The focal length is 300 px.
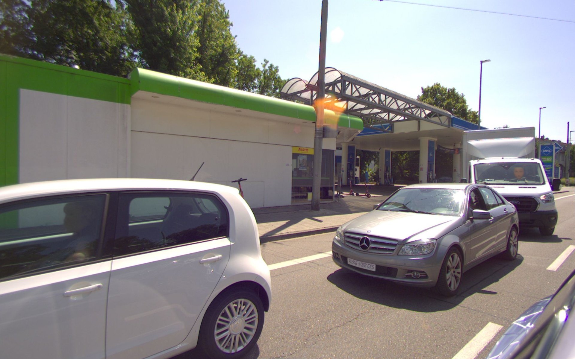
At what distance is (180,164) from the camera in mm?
9344

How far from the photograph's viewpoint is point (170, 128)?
29.9 ft

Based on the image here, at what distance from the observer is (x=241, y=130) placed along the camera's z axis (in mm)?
10702

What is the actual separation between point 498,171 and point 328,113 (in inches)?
242

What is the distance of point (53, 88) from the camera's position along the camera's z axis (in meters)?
7.11

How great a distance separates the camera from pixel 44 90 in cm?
701

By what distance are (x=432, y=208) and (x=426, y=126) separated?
18.9 metres

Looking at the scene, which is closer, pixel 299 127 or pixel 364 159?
pixel 299 127

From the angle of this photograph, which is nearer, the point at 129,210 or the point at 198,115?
the point at 129,210

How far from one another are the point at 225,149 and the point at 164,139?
2.07 metres

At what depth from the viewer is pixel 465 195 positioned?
5.41 meters

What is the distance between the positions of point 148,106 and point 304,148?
6.36 m

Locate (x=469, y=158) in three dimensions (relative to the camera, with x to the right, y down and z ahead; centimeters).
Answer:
(699, -64, 1119)

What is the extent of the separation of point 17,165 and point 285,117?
780cm

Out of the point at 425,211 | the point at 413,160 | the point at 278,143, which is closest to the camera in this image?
the point at 425,211

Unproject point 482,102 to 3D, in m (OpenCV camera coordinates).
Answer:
(15.54, -5.56, 23.18)

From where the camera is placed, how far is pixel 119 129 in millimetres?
8038

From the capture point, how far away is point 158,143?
894 centimetres

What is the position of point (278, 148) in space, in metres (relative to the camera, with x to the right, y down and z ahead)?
(-0.20, -1.05, 11.89)

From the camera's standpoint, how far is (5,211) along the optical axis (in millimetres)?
1664

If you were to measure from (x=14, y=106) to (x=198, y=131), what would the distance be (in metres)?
4.43

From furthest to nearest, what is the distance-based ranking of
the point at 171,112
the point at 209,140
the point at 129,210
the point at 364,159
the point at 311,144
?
the point at 364,159
the point at 311,144
the point at 209,140
the point at 171,112
the point at 129,210

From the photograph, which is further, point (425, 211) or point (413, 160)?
point (413, 160)
